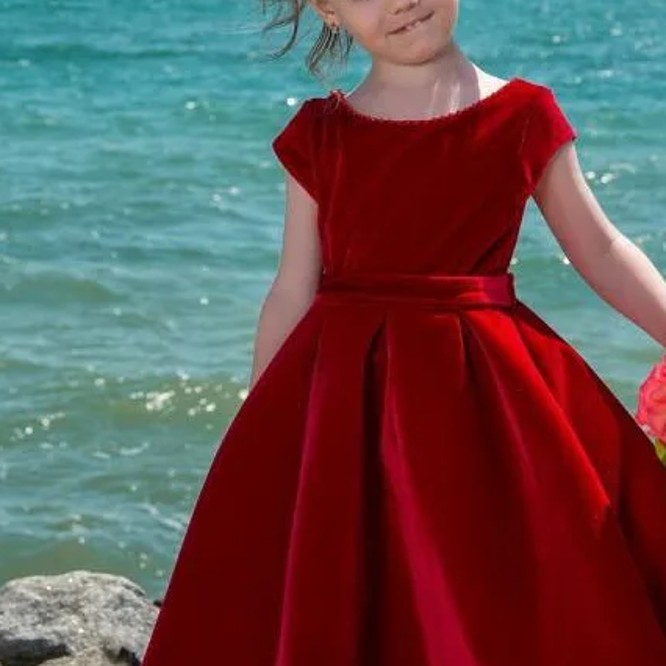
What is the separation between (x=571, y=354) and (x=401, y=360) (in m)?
0.25

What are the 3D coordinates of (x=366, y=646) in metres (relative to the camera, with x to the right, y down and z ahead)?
(0.05, 0.42, 2.65)

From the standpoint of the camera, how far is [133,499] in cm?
767

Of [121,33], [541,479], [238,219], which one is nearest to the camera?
[541,479]

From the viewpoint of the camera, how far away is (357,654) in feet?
8.62

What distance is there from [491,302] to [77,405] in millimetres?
6145

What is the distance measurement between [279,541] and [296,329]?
0.99 feet

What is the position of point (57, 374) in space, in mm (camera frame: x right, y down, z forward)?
(-1276, 191, 9197)

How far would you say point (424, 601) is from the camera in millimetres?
2587

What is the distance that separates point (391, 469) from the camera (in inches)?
104

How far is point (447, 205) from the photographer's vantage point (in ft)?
8.99

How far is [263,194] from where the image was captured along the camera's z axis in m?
15.0

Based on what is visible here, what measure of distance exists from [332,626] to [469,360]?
15.8 inches

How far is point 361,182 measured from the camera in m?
2.77

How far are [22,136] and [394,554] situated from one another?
54.8 feet

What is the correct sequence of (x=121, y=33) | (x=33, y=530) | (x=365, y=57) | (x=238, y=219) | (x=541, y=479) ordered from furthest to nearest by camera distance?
(x=121, y=33) → (x=365, y=57) → (x=238, y=219) → (x=33, y=530) → (x=541, y=479)

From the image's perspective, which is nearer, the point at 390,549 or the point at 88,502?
the point at 390,549

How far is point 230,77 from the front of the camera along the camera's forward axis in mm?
25457

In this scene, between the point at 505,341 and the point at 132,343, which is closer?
the point at 505,341

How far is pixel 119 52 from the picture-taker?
3204cm

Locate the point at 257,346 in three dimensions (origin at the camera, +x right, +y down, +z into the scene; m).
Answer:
(-0.11, 0.02, 2.90)

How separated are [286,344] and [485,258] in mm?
300

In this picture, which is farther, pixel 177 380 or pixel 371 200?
pixel 177 380
